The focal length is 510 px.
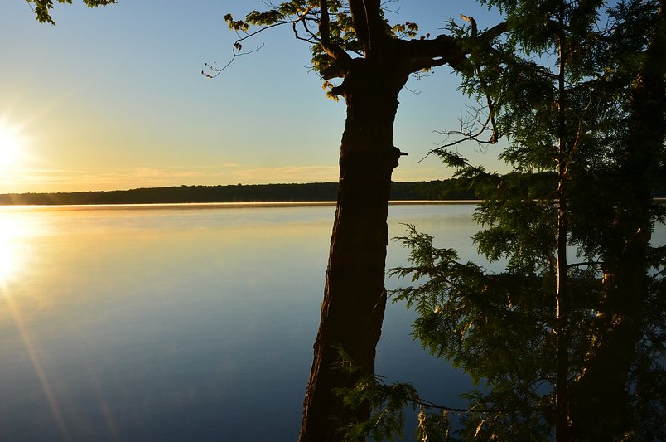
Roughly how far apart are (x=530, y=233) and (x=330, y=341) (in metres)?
2.41

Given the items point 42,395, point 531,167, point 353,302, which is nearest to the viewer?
point 531,167

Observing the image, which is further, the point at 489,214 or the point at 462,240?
the point at 462,240

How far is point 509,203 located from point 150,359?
1542 centimetres

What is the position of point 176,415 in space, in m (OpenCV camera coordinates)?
(-4.08, 5.02, 12.86)

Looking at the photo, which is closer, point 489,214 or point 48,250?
point 489,214

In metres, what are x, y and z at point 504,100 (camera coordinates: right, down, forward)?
(1.42, -1.01, 4.45)

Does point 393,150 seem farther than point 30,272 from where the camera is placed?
No

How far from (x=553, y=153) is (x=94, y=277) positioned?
33557 millimetres

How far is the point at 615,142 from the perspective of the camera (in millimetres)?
4445

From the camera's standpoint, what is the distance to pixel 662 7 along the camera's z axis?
448cm

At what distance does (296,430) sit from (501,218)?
9.60 metres

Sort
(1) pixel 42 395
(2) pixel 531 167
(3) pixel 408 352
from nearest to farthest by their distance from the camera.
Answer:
(2) pixel 531 167
(1) pixel 42 395
(3) pixel 408 352

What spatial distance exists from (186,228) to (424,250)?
71.0 meters

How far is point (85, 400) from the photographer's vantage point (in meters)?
13.6

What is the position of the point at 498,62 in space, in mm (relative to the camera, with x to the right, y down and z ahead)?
(1347, -1311, 4374)

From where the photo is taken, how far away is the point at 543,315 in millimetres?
4484

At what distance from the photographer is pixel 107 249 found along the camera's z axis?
1868 inches

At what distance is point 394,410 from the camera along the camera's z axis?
14.0 feet

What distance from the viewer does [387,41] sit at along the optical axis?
6.25 m

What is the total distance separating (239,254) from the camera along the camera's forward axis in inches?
1700

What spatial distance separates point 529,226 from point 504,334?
0.95 m

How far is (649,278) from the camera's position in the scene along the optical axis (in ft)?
15.1
